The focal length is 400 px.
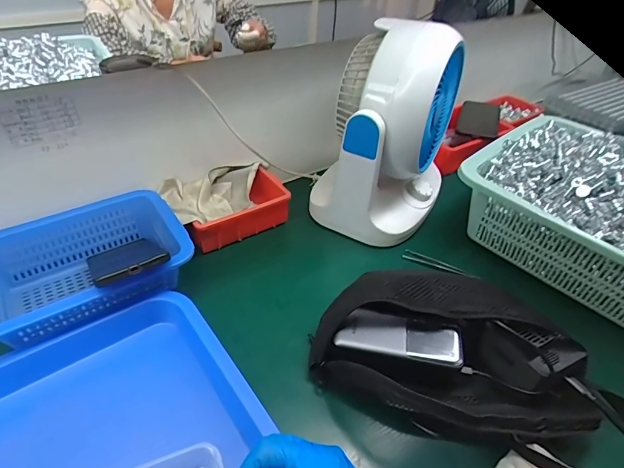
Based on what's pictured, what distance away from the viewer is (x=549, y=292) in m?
0.56

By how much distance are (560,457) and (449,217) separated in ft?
1.11

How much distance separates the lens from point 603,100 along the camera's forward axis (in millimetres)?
999

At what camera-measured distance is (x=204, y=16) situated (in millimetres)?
1213

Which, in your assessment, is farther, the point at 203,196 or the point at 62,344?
the point at 203,196

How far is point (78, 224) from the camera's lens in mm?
512

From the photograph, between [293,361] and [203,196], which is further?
[203,196]

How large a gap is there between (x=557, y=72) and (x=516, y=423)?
1.05m

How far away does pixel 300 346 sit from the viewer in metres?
0.45

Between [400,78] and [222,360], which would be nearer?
[222,360]

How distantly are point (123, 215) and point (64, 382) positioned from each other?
21.5 centimetres

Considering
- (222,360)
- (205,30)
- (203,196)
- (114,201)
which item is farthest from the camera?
(205,30)

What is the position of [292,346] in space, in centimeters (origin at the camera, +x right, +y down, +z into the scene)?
(-2.2, 12.9, 45.5)

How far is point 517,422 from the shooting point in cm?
32.7

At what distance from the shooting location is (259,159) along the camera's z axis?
63.0 centimetres

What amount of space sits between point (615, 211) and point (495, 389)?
26.7cm

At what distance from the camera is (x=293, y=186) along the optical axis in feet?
2.31

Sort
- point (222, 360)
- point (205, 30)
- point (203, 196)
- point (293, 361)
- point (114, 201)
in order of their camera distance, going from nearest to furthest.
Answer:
point (222, 360), point (293, 361), point (114, 201), point (203, 196), point (205, 30)

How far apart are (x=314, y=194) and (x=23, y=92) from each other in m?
0.38

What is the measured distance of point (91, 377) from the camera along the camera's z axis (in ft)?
1.41

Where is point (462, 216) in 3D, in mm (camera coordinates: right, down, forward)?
(229, -26, 610)

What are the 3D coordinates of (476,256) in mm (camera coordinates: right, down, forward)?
(254, 35, 618)

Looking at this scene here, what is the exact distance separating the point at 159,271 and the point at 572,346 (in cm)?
44.1
